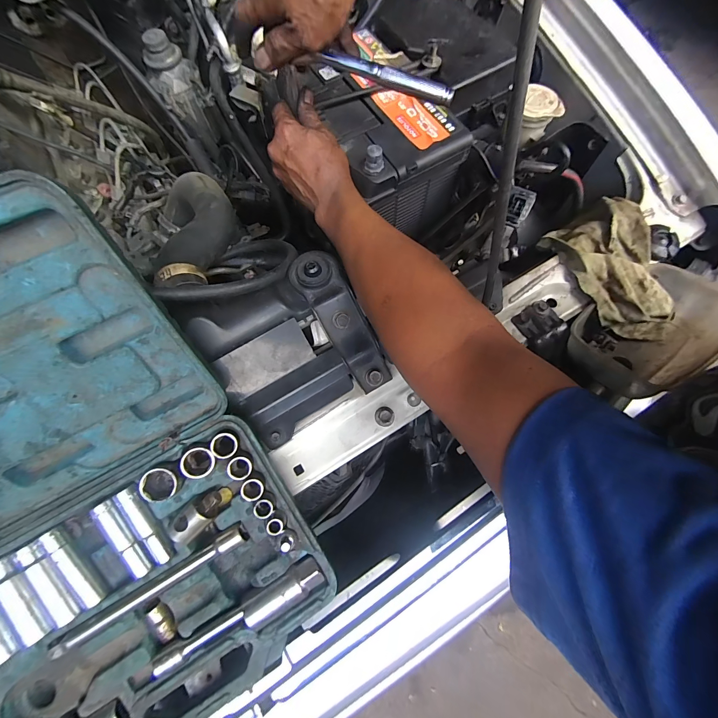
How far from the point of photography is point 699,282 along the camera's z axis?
0.32 meters

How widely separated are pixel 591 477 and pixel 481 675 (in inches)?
52.96

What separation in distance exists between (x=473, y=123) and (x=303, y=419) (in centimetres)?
48.4

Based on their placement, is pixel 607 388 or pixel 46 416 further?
pixel 607 388

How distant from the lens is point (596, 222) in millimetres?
354

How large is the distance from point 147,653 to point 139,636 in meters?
0.01

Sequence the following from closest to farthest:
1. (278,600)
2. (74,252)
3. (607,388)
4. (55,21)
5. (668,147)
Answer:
(74,252) < (278,600) < (607,388) < (668,147) < (55,21)

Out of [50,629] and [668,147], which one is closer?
[50,629]

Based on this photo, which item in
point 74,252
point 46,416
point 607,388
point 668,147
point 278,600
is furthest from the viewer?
point 668,147

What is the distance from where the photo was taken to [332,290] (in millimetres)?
297

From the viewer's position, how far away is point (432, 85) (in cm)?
29.9

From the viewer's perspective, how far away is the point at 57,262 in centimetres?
17.8

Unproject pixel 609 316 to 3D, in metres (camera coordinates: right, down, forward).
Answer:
(0.269, -0.045, 0.337)

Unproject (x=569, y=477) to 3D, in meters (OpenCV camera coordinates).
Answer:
(0.091, 0.051, 0.136)

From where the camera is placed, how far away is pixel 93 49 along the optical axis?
58.8cm

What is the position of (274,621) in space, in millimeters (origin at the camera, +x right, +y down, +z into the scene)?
(-68, 210, 251)

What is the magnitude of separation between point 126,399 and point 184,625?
18.2 cm

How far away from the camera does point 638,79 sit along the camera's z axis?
364 millimetres

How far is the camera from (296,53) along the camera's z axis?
0.28m

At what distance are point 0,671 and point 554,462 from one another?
393 mm

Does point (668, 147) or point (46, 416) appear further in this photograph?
point (668, 147)

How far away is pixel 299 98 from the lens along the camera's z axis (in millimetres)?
356

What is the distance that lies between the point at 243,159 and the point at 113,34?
27.0cm
